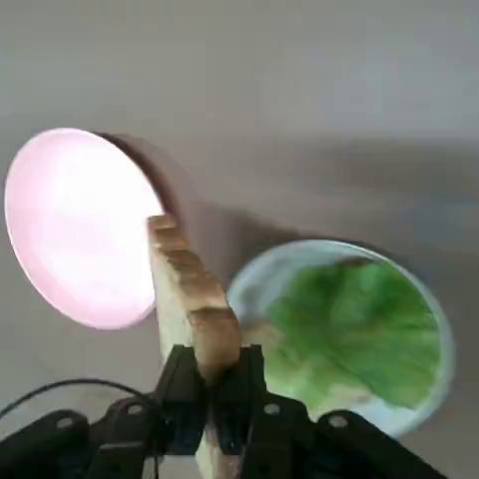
Q: Checking: how far is the lettuce from my camera right now? Answer in a sentence.
A: It's 0.281 metres away.
Q: Would you mind estimating how wide the lettuce is? Tell me briefly.
A: About 0.115 metres.
Q: Which of the tan bread slice located at (x=213, y=333) and the pink plate is at the greater distance from the camera? Answer in a sentence.
A: The more distant is the pink plate.
